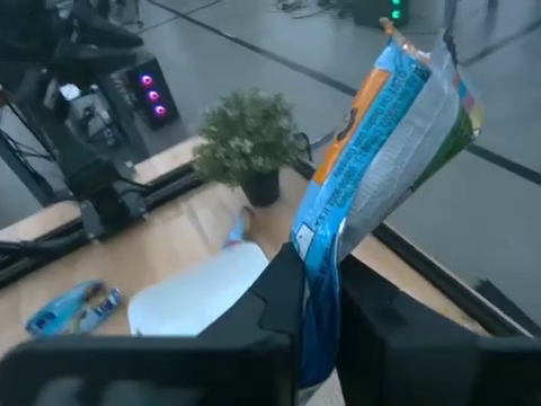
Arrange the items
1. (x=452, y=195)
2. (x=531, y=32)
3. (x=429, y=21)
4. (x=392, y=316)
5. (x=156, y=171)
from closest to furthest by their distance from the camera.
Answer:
(x=392, y=316) → (x=156, y=171) → (x=452, y=195) → (x=531, y=32) → (x=429, y=21)

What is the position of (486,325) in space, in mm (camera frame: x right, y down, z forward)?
(280, 159, 470)

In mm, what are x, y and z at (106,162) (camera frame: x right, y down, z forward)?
(-301, -73, 667)

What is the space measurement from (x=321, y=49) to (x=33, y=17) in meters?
3.507

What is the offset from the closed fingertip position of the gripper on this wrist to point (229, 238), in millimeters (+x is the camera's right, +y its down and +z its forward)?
(-82, 44, 532)

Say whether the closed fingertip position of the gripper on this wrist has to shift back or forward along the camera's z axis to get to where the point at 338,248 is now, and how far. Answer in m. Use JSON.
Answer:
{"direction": "back", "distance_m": 0.023}

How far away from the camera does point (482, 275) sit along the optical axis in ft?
5.111

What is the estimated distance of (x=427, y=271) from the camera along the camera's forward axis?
0.537 metres

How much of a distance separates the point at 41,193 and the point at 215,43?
9.789 ft

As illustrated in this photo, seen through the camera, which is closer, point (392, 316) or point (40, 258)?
point (392, 316)

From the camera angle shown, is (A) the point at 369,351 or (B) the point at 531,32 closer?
(A) the point at 369,351

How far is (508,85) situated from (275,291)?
3131 mm

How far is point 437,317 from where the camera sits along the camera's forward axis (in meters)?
0.064

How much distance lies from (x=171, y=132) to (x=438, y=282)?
2623 mm

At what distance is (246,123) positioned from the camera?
1.849 ft

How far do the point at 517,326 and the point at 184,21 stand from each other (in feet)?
17.228

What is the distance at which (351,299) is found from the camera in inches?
2.90

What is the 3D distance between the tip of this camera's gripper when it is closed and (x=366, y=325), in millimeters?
44

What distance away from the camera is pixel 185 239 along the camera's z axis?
0.683 metres

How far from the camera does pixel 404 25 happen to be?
3613mm

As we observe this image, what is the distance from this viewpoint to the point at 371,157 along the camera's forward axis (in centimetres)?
8.5

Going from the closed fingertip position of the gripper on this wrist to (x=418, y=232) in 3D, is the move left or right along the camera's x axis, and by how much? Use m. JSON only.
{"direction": "right", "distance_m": 0.714}

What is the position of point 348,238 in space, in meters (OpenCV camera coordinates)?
(0.019, 0.009, 0.088)

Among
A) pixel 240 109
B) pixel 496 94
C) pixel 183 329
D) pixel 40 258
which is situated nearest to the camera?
pixel 183 329

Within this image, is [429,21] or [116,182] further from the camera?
[429,21]

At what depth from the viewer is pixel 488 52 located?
116.31 inches

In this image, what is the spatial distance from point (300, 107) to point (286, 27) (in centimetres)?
184.2
